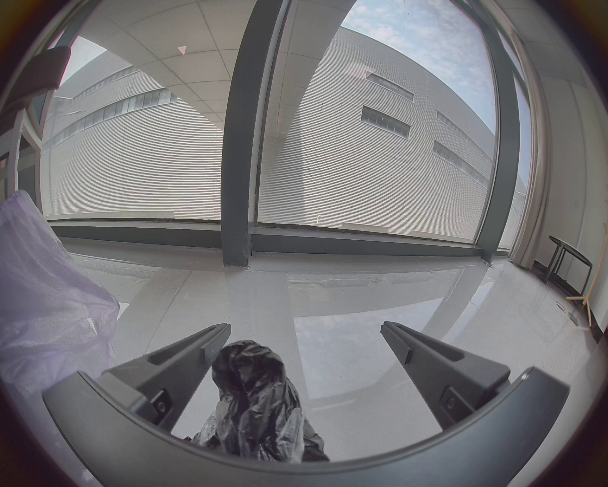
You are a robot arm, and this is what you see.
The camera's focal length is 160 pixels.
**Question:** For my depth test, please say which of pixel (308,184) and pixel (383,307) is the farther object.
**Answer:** Pixel (308,184)

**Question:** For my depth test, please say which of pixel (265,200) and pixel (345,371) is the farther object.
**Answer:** Pixel (265,200)

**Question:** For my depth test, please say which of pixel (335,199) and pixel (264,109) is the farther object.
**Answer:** Pixel (335,199)

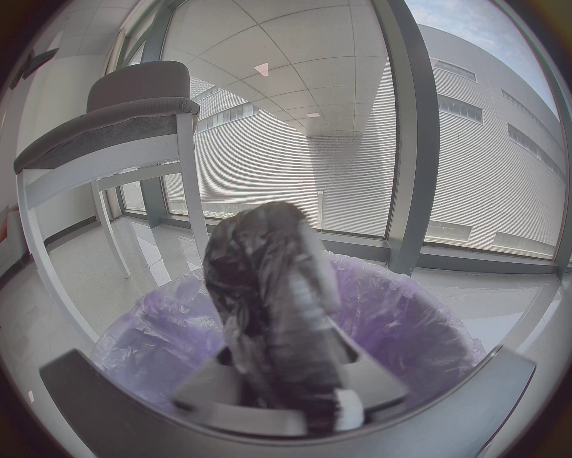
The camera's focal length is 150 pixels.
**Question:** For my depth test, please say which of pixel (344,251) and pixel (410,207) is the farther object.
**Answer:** Pixel (344,251)

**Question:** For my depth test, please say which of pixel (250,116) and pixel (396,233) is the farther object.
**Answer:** Pixel (250,116)

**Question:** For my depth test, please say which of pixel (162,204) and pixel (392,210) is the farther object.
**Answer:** Pixel (162,204)

